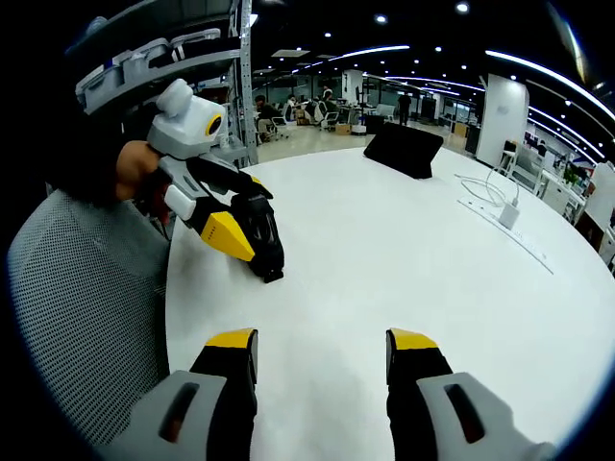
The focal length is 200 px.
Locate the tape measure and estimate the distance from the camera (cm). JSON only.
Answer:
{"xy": [261, 240], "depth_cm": 21.4}

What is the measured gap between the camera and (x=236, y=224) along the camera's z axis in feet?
0.556

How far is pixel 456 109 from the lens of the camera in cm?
418.4

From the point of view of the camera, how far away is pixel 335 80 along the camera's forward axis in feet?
16.777

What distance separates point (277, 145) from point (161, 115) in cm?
403.2

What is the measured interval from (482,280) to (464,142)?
6.065m

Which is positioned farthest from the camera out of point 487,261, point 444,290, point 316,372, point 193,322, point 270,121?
point 270,121

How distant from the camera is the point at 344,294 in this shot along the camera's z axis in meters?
0.215

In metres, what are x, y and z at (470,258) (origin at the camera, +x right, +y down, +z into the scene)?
(0.236, 0.034, 0.245)

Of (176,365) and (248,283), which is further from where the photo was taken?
(248,283)

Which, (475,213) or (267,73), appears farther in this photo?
(267,73)

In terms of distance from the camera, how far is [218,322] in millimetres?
186

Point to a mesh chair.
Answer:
(86,317)

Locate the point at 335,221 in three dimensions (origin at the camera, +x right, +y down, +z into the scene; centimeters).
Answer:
(3.3, -2.4, 32.5)

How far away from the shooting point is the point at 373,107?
463.2 centimetres

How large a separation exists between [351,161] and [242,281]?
478 millimetres

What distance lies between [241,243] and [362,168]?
17.76 inches

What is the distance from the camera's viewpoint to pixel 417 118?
4966mm

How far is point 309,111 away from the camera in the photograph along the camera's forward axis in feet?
15.770
